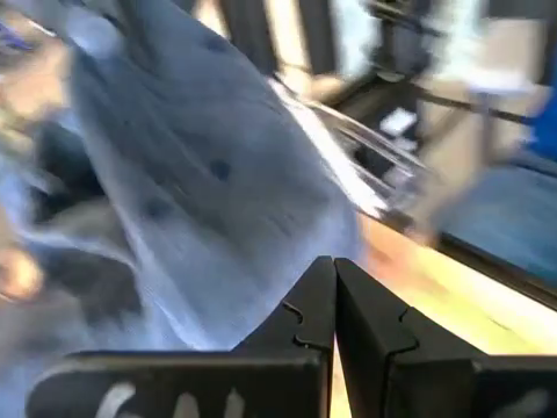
<question>Which object lies further away from the lens, the point at <424, 305> or the point at <342, 95>?</question>
<answer>The point at <342, 95></answer>
<question>Need the closer of the point at <520, 339> and the point at <533, 62> to the camera.</question>
<answer>The point at <520, 339></answer>
<question>How far from the camera would you say the point at <554, 127> is?</question>
<answer>Approx. 52.9 centimeters</answer>
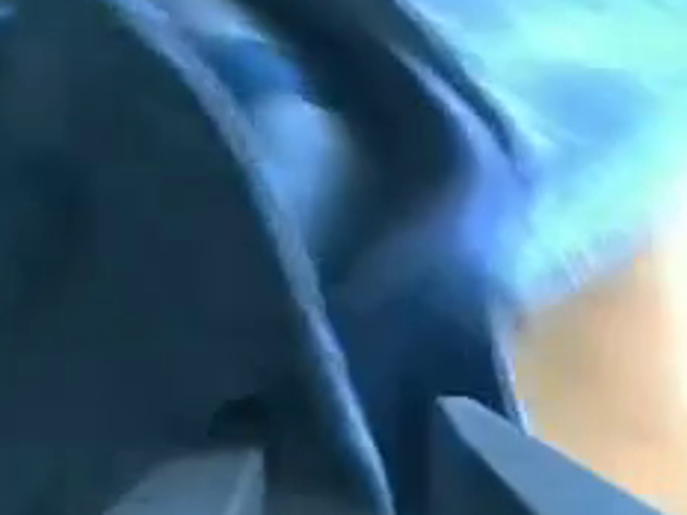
<question>Which object lies further away from the lens, the point at <448, 466> or the point at <581, 315>?</question>
<answer>The point at <581, 315></answer>
<question>How far from the camera would you say the point at <439, 309> is?</question>
<answer>Approx. 11.0 centimeters</answer>
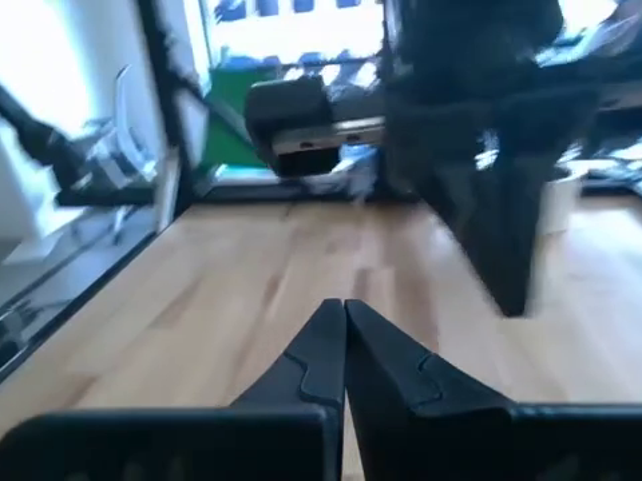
<question>Which object lies further away from the lens, the point at <199, 307> or the point at <224, 357>?</question>
<answer>The point at <199, 307></answer>
<question>How far from the camera would you say the point at <594, 377> is?</question>
<answer>Approx. 34.3 centimeters</answer>
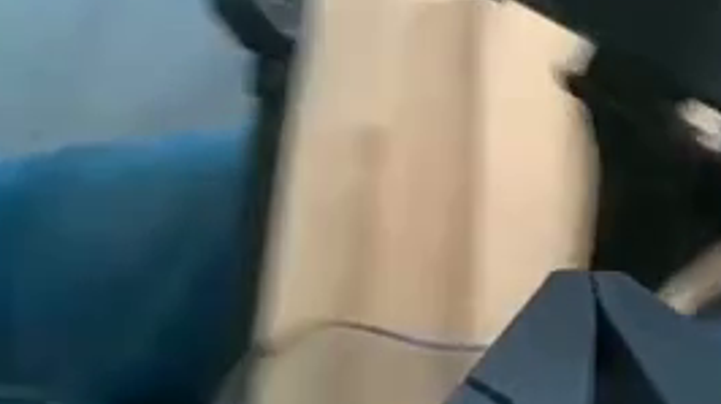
<question>Which object lies further away from the lens, the point at <120, 50> or the point at <326, 109>?</question>
<answer>The point at <120, 50></answer>
<question>How far from the camera would you say the point at <204, 310> is?</question>
<answer>Approx. 58.6 centimeters</answer>
